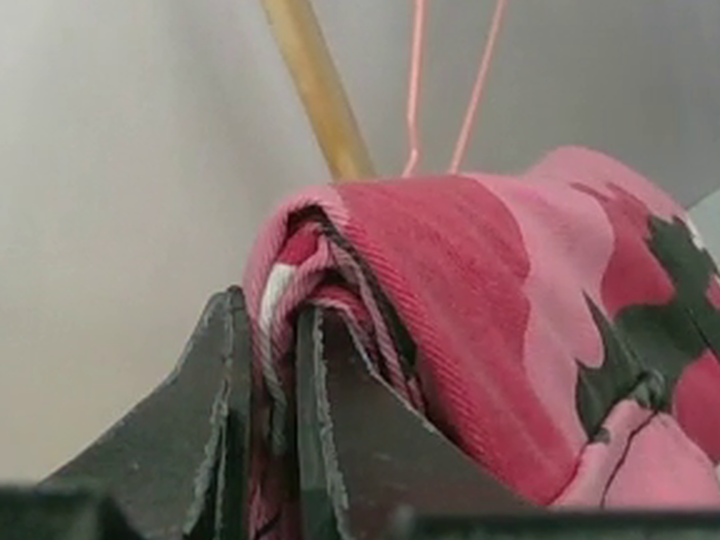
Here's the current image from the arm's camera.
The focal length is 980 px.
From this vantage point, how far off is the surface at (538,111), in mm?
842 millimeters
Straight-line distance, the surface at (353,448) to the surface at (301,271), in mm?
46 millimeters
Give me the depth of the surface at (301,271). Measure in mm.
131 millimeters
